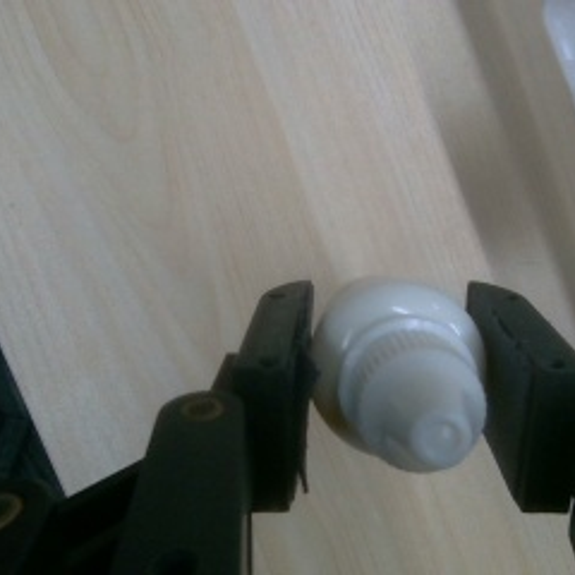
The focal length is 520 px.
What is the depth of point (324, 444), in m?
0.179
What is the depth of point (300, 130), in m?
0.170
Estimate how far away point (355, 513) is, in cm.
18.1
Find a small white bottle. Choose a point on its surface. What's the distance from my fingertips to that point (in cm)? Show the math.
Where the fingertips would meet: at (380, 317), depth ≈ 11.2 cm
Small white bottle: at (398, 350), depth ≈ 7.8 cm
Forward = object depth - fingertip depth = 7.8 - 11.2 = -3.4 cm
Right of the fingertips ≈ 0.0 cm
Down from the fingertips ≈ 0.3 cm
Distance = √(forward² + right² + down²) = √((-3.4)² + 0.0² + 0.3²) = 3.4 cm
